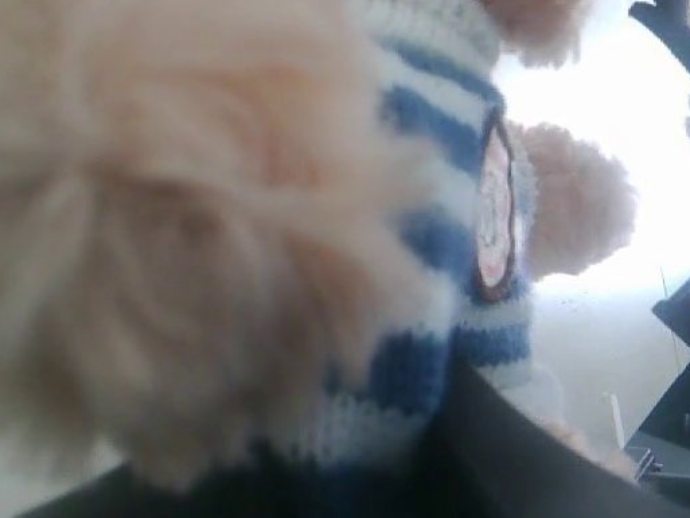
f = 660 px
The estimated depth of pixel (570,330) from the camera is 60 centimeters.
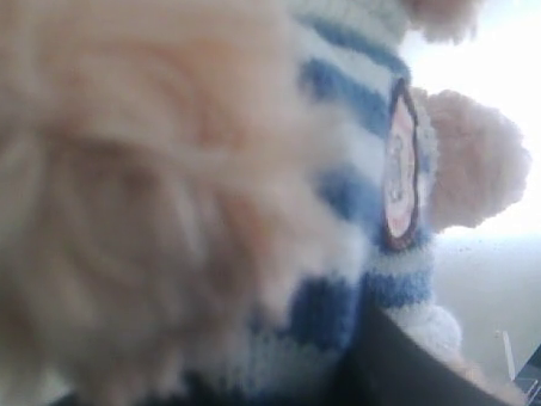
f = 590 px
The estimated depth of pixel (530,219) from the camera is 84 centimeters.
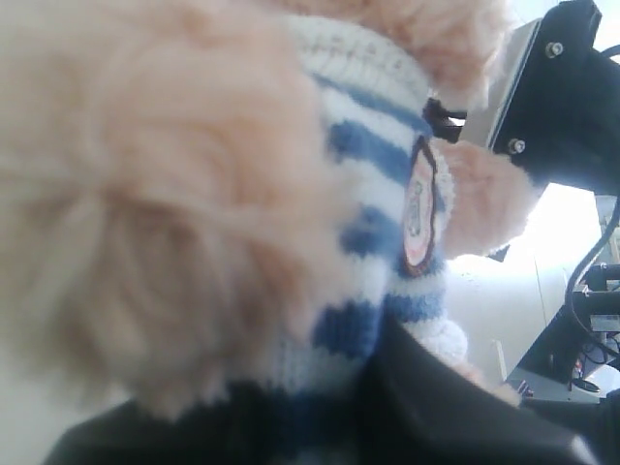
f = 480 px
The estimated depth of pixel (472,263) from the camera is 59 centimeters.
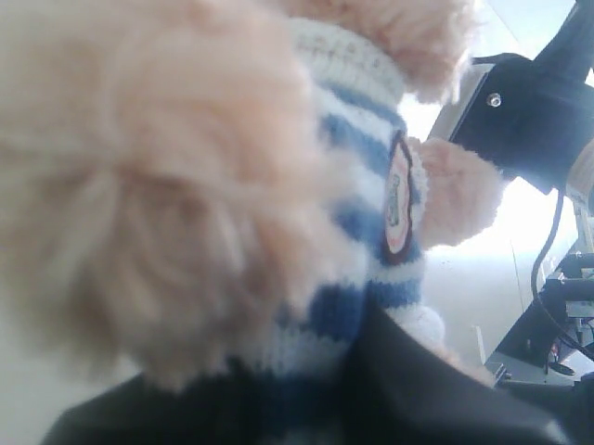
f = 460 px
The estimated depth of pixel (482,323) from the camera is 67 centimeters.
